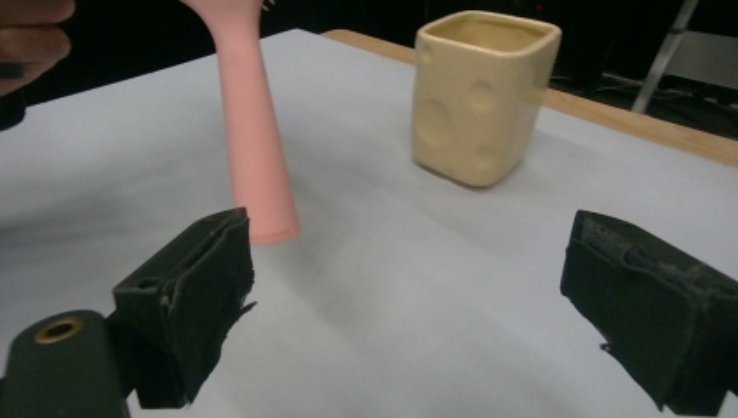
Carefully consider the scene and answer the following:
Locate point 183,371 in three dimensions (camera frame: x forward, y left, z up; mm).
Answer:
(65, 32, -28)

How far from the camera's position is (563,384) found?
0.19 metres

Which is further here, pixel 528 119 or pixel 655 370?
pixel 528 119

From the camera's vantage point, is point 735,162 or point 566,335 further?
point 735,162

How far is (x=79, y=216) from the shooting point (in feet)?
0.97

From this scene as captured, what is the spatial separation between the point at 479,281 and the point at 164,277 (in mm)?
209

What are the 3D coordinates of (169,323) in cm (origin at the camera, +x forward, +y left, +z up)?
(6.2, 3.2, -1.9)

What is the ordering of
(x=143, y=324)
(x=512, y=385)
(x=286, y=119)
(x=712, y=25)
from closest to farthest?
(x=143, y=324)
(x=512, y=385)
(x=286, y=119)
(x=712, y=25)

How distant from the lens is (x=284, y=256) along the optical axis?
0.854 feet

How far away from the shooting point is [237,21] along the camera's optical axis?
16.3cm

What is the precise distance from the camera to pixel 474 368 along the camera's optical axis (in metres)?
0.20

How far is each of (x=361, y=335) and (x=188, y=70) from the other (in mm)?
469

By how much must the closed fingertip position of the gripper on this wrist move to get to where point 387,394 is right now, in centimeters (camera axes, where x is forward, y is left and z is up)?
(7.8, -0.1, -8.7)

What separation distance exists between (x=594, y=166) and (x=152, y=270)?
0.36 m

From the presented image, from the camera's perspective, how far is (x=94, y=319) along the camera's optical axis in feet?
0.20

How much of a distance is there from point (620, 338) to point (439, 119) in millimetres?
228

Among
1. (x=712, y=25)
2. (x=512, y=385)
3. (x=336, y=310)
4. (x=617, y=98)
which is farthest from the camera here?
(x=617, y=98)

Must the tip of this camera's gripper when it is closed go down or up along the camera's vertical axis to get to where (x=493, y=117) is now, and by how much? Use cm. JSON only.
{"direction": "up", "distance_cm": 6.9}

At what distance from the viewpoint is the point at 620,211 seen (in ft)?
0.93

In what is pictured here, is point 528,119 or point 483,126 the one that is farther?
point 528,119

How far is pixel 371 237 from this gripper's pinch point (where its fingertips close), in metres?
0.16

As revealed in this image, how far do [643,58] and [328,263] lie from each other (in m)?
1.71

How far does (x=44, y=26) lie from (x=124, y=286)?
18.9cm

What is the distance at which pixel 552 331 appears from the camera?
0.21m

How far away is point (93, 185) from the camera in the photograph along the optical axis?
0.33 m

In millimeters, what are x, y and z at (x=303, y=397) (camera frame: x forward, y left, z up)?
(190, 33, -95)

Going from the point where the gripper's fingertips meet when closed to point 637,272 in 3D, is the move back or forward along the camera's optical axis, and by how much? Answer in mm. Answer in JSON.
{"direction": "back", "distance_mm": 41}
